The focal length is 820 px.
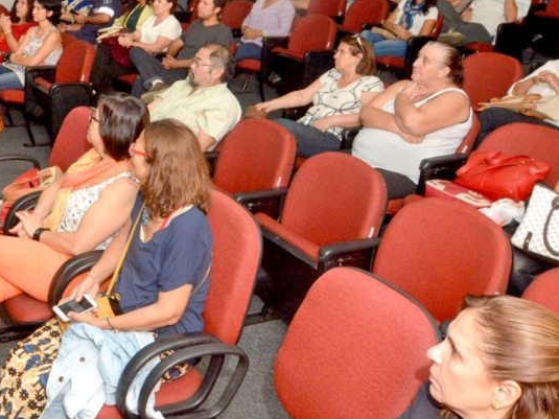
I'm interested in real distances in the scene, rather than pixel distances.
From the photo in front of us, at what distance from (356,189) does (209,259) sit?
0.80 m

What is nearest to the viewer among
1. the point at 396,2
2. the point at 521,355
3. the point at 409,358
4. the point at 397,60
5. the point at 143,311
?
the point at 521,355

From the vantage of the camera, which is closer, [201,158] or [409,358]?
[409,358]

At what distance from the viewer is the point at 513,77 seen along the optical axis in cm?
511

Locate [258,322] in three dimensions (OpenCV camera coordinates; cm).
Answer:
(-10, 50, 360)

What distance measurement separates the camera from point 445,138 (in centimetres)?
403

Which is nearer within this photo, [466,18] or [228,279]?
[228,279]

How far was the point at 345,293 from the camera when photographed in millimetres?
2043

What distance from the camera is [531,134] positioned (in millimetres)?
3689

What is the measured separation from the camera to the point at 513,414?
58.1 inches

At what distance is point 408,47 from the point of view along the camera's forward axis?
6790 millimetres

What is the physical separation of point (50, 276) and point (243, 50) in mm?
4550

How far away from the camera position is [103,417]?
7.24 feet

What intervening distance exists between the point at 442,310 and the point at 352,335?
69 centimetres

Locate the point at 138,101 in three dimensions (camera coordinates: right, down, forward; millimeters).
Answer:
(-539, -410, 3074)

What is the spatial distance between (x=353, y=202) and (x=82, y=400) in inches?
49.7

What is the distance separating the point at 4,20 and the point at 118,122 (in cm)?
390

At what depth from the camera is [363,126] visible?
14.2 feet

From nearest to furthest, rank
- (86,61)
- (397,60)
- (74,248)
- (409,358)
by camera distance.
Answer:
(409,358), (74,248), (86,61), (397,60)

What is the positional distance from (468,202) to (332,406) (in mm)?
1648

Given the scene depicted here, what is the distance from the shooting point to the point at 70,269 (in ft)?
8.66

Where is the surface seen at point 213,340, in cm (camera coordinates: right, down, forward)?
(-18, 35, 219)

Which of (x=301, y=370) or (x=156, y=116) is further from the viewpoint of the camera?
(x=156, y=116)
